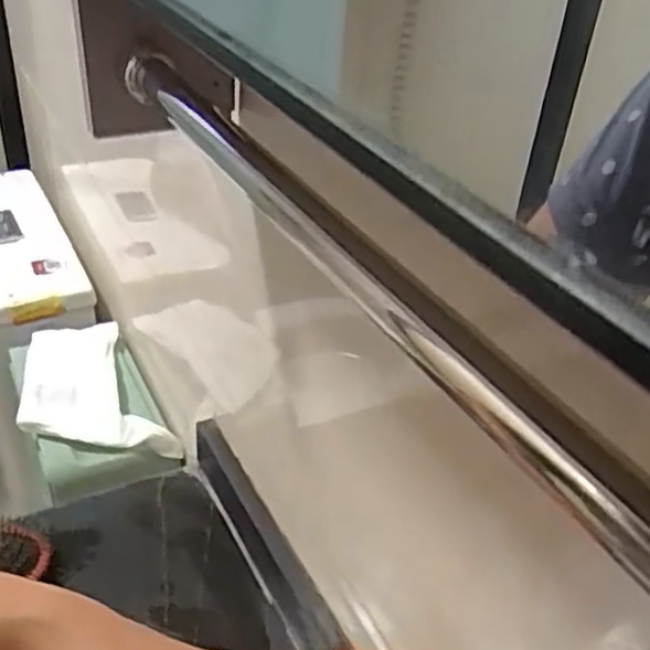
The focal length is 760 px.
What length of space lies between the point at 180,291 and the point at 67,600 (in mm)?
725

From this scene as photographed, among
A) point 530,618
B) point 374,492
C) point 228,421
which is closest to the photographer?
point 530,618

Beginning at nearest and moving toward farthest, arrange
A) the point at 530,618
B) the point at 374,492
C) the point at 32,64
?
the point at 530,618 → the point at 374,492 → the point at 32,64

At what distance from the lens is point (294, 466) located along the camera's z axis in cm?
52.7

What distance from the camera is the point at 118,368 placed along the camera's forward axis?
0.863 meters

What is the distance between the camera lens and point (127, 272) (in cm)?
97.9

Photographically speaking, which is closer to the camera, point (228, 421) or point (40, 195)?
point (228, 421)

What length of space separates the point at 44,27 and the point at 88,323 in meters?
0.554

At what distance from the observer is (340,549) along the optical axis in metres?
0.472

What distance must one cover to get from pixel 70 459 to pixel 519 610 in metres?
0.521

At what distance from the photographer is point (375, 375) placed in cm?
44.3

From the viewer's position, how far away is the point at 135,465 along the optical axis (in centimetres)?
75.9

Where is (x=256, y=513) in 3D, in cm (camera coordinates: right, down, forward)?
(-5.2, 14.3, 56.9)

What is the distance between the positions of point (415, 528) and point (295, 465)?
14.6 cm

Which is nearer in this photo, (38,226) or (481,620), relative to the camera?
(481,620)

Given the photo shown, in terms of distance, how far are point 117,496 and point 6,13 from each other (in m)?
0.946

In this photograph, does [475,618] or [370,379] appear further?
[370,379]

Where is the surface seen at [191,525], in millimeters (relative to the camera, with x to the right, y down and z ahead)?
(-109, 165, 612)

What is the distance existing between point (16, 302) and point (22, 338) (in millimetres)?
49

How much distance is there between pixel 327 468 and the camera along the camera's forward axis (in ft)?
1.610

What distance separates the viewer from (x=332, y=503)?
48.6cm

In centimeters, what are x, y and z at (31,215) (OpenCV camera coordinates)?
(-42.1, -15.6, 109.4)

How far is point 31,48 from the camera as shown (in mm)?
1238
